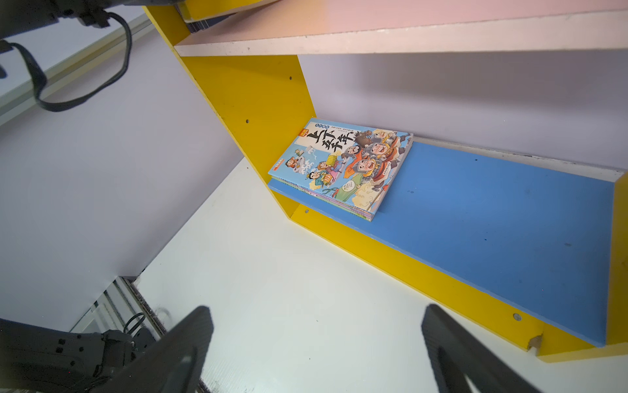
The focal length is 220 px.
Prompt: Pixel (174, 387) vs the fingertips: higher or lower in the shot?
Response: lower

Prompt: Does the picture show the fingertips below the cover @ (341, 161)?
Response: yes

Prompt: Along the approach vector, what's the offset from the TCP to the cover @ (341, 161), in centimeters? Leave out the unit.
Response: 33.5

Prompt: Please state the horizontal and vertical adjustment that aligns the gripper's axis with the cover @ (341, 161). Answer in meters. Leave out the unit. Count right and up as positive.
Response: 0.049, -0.048

